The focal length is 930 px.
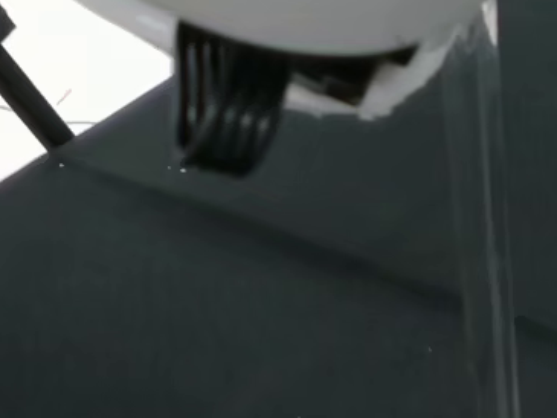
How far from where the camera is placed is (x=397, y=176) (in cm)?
51.0

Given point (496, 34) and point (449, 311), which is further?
point (496, 34)

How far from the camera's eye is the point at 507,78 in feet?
1.90

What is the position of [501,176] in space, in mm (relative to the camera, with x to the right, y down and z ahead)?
(117, -17, 489)

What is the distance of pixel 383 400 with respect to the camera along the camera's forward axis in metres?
0.38

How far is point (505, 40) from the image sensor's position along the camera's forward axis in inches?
24.40

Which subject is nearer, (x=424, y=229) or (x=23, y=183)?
(x=424, y=229)

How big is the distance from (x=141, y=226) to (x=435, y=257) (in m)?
0.16

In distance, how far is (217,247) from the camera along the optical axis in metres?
0.48

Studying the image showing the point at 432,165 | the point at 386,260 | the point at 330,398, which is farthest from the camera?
the point at 432,165

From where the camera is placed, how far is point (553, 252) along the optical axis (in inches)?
17.29

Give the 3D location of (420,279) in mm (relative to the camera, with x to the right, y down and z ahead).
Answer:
(67, 33, 436)

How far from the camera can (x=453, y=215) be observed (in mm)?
467

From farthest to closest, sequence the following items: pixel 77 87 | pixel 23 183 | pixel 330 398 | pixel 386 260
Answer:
pixel 77 87 → pixel 23 183 → pixel 386 260 → pixel 330 398

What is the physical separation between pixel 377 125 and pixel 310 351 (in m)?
0.19

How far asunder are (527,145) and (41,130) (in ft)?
0.99

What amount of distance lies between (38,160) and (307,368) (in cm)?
25.8

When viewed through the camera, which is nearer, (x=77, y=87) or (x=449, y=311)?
(x=449, y=311)

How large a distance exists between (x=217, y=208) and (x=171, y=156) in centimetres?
6.8

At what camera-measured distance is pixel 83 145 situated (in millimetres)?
585

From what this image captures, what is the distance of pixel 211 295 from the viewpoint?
1.469ft

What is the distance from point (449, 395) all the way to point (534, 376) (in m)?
0.04

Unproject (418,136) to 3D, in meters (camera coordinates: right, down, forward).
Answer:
(0.081, -0.042, 0.540)
